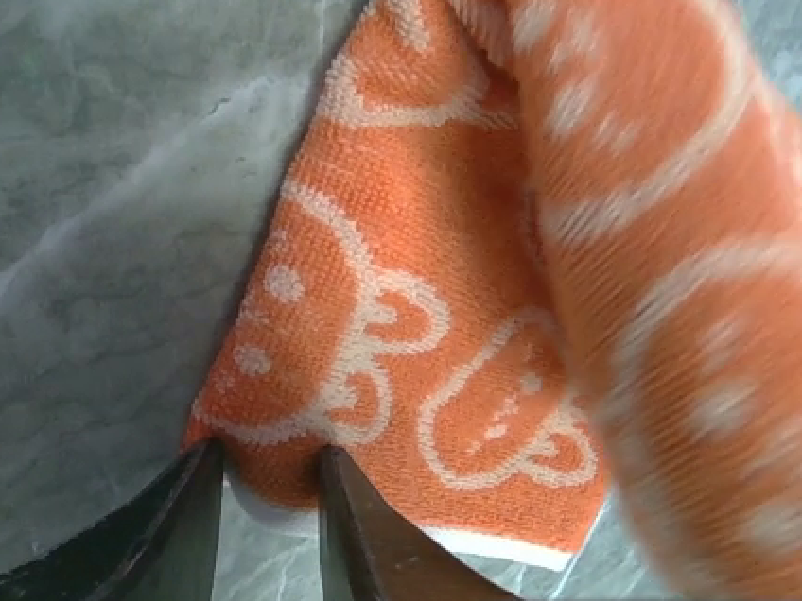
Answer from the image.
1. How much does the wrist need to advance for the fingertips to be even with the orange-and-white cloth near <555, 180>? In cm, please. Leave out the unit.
1.4
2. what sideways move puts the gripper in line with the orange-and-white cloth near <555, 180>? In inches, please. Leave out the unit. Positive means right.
1.8
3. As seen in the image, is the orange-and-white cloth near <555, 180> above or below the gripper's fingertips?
above
